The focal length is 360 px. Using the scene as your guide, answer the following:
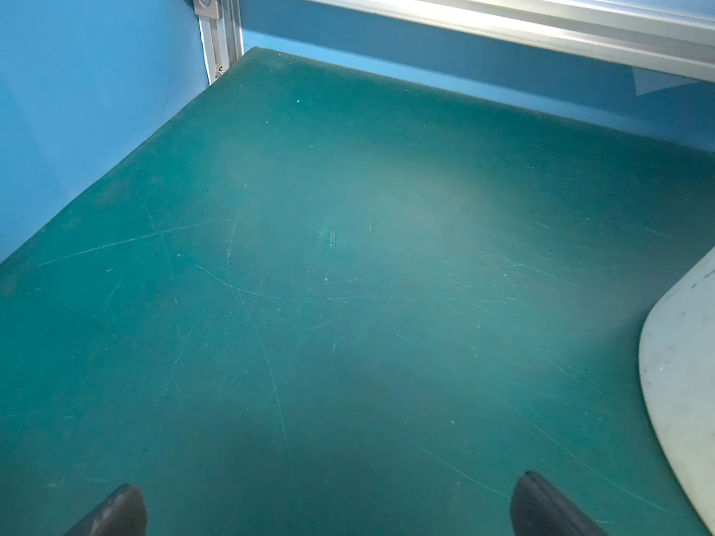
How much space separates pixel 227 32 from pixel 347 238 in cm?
27.0

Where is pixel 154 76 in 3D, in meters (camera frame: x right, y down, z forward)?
(-0.182, -0.159, 0.316)

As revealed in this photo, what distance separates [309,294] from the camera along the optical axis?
204 millimetres

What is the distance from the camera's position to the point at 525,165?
31.5cm

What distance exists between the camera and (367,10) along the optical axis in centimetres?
31.0

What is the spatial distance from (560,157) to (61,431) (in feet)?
1.248

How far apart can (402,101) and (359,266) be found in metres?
0.197

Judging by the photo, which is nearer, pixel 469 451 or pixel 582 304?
pixel 469 451

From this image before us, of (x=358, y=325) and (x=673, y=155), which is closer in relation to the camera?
(x=358, y=325)

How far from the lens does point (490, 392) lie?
0.184m

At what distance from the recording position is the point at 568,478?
0.165m

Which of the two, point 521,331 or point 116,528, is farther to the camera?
point 521,331

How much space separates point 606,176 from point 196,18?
0.391 meters

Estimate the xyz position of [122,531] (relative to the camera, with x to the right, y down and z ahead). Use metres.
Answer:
(-0.053, 0.056, 0.075)

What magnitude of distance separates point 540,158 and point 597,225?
2.92 inches

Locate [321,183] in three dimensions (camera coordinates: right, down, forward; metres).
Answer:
(-0.028, -0.056, 0.266)

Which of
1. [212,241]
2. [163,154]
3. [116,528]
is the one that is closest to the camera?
[116,528]

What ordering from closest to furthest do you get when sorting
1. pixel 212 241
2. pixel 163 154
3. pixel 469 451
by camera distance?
pixel 469 451 < pixel 212 241 < pixel 163 154

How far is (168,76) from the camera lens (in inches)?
13.06

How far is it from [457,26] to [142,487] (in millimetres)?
347

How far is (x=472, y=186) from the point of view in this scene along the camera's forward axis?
0.942 ft

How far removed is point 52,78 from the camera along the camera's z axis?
0.231 meters

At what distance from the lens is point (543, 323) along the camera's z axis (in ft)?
0.711
